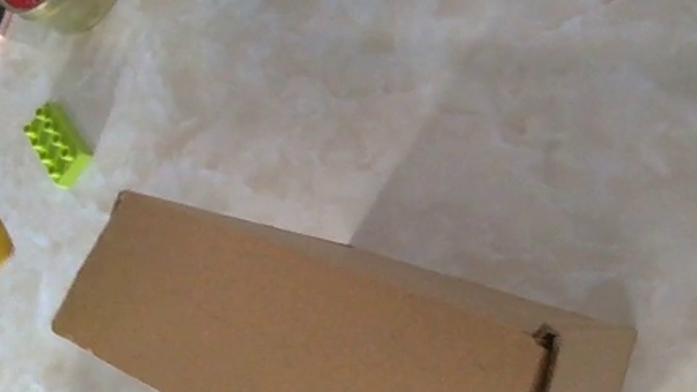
> I'm trying to tell which is farther from the camera, the green brick at (57,143) or the small slit at (547,355).
green brick
> open gripper how much for the green brick at (57,143), in cm? Digits only.
3.4
